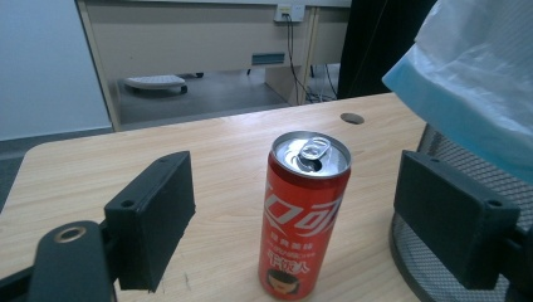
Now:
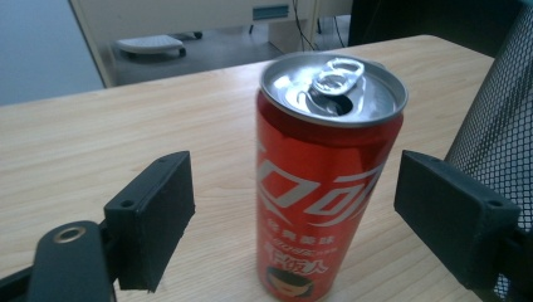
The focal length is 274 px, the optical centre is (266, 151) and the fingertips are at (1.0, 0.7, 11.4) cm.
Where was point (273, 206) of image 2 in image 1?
[275, 223]
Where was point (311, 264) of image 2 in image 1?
[298, 265]
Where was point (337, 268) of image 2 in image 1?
[317, 272]
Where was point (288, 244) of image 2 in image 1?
[283, 250]
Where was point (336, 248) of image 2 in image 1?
[314, 253]
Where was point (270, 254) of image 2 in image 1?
[271, 259]
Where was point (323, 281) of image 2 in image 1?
[307, 281]
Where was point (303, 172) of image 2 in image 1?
[294, 202]
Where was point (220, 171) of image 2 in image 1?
[229, 202]
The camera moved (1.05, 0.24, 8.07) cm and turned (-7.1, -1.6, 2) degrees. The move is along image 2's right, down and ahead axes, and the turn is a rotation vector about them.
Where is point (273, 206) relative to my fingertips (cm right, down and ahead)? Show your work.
In image 1: (275, 223)
Lens distortion: small
Corrected for the turn = (275, 223) rotated by (7.1, 1.6, -2) degrees = (284, 187)
Parallax in y = 187 - 206 = -19 px
Pixels from centre = 187 - 151 = 36 px
Depth = (focal length * move down - pixels from centre * move ahead) / parallax = (274 * 0.24 - 36 * 8.07) / (-19) = (65.76 - 290.52) / (-19) = -224.76 / (-19) = 11.8 cm
Right of the camera = (x - centre x) * depth / focal length = (273 - 266) * 11.8 / 274 = 0.3 cm
Down from the camera = (y - centre y) * depth / focal length = (206 - 151) * 11.8 / 274 = 2.4 cm
From the fingertips = (right, down, depth) - fingertips = (0.3, 2.4, 11.8) - (1.0, 0.7, 11.4) = (-0.7, 1.7, 0.4) cm
Would the fingertips close on that exact spot? maybe
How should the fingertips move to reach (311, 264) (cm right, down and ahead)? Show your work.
In image 1: (298, 265)
Lens distortion: small
Corrected for the turn = (298, 265) rotated by (7.1, 1.6, -2) degrees = (308, 226)
Parallax in y = 226 - 264 = -38 px
Pixels from centre = 226 - 151 = 75 px
Depth = (focal length * move down - pixels from centre * move ahead) / parallax = (274 * 0.24 - 75 * 8.07) / (-38) = (65.76 - 605.25) / (-38) = -539.49 / (-38) = 14.2 cm
Right of the camera = (x - centre x) * depth / focal length = (311 - 266) * 14.2 / 274 = 2.3 cm
Down from the camera = (y - centre y) * depth / focal length = (264 - 151) * 14.2 / 274 = 5.9 cm
From the fingertips = (right, down, depth) - fingertips = (2.3, 5.9, 14.2) - (1.0, 0.7, 11.4) = (1.3, 5.2, 2.8) cm
Would the fingertips close on that exact spot? no
